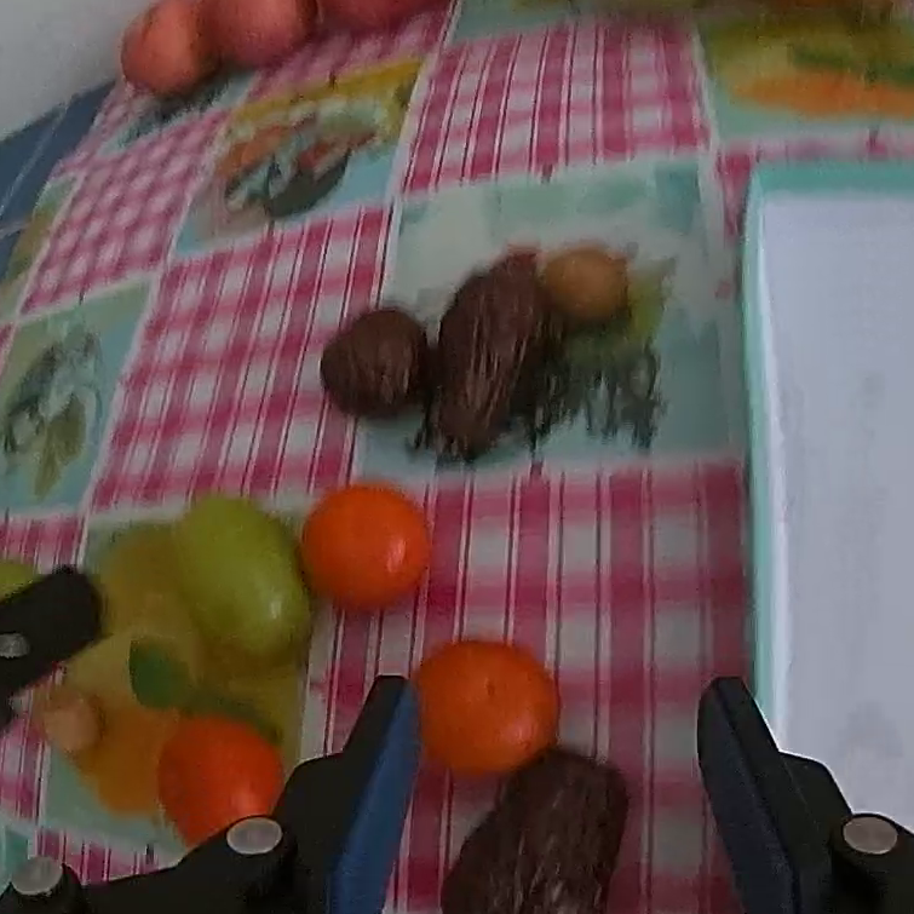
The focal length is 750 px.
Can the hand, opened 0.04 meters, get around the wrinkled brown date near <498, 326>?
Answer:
yes
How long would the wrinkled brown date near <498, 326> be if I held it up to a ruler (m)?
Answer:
0.062 meters
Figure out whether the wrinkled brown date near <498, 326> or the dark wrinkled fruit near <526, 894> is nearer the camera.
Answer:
the dark wrinkled fruit
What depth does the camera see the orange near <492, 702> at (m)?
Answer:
0.166 meters
